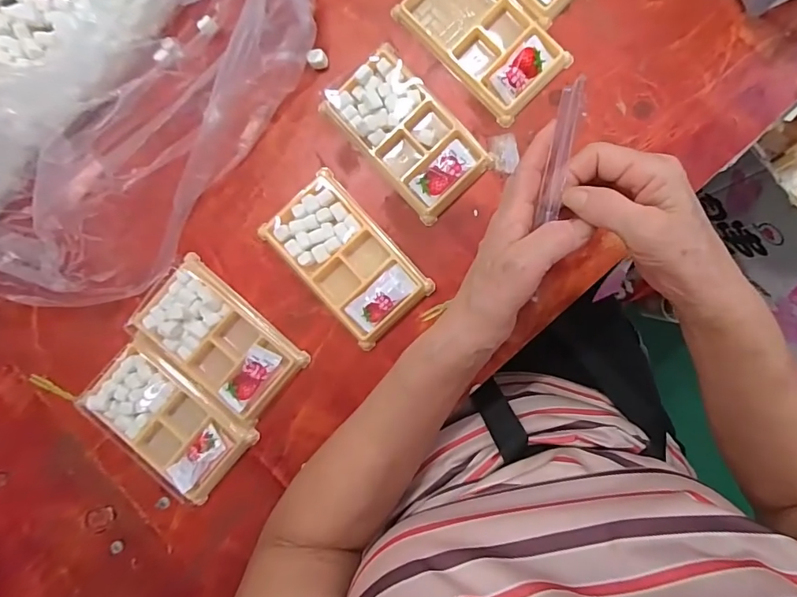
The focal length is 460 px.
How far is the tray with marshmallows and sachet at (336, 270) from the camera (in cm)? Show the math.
Opposite edges: (291, 201), (400, 318)
Actual size ≈ 13.6 cm
Apparent size = √((400 − 291)² + (318 − 201)²) = 160 px
Distance from the camera = focal length × actual size / apparent size = 460 × 13.6 / 160 = 39.1 cm
